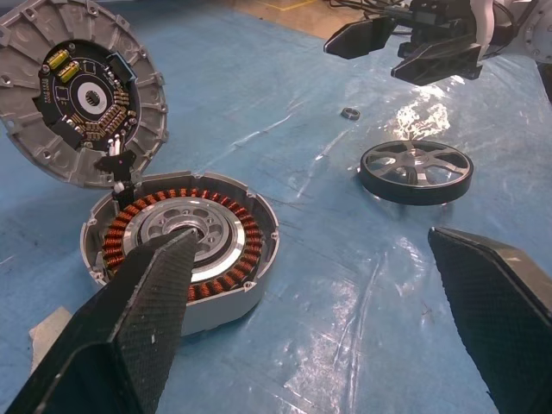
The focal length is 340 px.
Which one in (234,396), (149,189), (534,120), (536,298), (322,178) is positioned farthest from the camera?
(534,120)

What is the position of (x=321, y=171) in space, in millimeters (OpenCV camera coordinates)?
(37, -32, 286)

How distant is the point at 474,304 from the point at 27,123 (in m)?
0.173

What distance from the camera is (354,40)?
0.936ft

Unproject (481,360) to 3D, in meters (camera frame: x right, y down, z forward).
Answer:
(0.046, 0.035, 0.076)

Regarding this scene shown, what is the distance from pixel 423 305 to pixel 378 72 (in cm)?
40.4

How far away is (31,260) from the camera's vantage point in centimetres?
19.1

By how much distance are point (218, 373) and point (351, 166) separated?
0.203 m

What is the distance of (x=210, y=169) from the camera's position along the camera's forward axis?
0.879ft

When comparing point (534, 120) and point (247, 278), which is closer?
point (247, 278)

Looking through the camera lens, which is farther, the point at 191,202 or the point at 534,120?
the point at 534,120

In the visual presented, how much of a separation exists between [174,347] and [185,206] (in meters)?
0.111

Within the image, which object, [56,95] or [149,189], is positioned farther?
[149,189]

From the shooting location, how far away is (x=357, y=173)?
0.290 metres

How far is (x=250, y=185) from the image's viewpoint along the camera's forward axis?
0.851ft

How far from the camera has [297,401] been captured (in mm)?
150

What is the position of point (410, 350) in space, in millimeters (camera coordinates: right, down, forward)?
(69, 74, 175)

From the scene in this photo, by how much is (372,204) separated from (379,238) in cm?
3.6

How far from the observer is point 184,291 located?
3.65 inches

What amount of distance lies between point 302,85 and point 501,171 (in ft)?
0.782

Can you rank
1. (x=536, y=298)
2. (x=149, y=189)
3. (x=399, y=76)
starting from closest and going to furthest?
(x=536, y=298) → (x=149, y=189) → (x=399, y=76)

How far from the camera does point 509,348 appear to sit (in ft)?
0.222

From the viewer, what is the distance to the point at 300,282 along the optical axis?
0.651 feet
